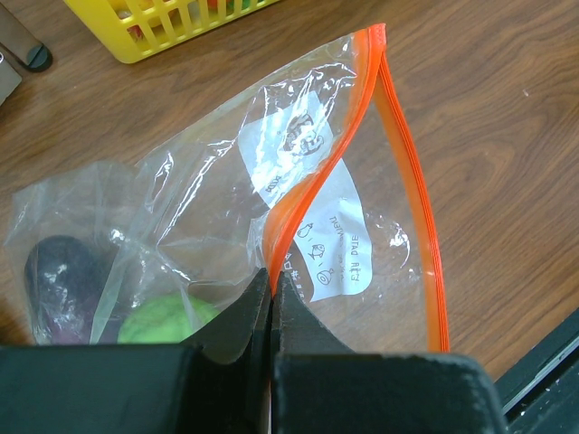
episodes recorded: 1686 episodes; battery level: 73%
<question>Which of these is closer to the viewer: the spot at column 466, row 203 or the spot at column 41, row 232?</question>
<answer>The spot at column 41, row 232</answer>
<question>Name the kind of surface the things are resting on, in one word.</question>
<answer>Wood</answer>
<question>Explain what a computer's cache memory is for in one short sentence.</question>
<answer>Cache memory keeps frequently used data close to the processor so it can be accessed quickly.</answer>
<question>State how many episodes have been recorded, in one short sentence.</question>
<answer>1686 episodes have been recorded.</answer>
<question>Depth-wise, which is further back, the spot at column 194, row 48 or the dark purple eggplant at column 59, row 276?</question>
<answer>The spot at column 194, row 48</answer>
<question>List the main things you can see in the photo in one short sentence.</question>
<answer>A clear zip bag with an orange seal holds a dark purple item and a green item, with a yellow basket and a black gripper also in view.</answer>
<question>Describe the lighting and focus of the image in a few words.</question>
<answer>Evenly lit, fairly sharp, some glare on plastic</answer>
